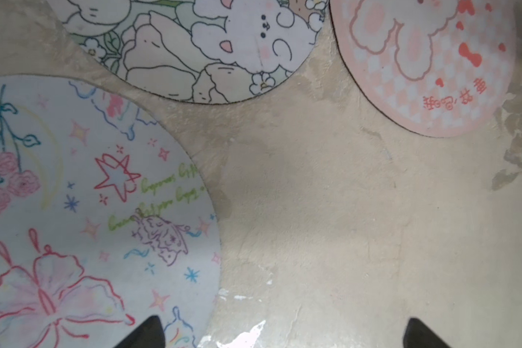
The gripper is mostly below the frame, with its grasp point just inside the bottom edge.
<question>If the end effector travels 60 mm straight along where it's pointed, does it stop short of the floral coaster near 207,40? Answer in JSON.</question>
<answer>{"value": true}</answer>
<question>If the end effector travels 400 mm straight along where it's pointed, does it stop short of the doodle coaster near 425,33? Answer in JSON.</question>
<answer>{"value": false}</answer>
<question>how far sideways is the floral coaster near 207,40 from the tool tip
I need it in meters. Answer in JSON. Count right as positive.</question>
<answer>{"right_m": -0.050}</answer>
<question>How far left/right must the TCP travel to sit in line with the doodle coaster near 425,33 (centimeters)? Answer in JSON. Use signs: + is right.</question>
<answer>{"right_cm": 10.4}</answer>
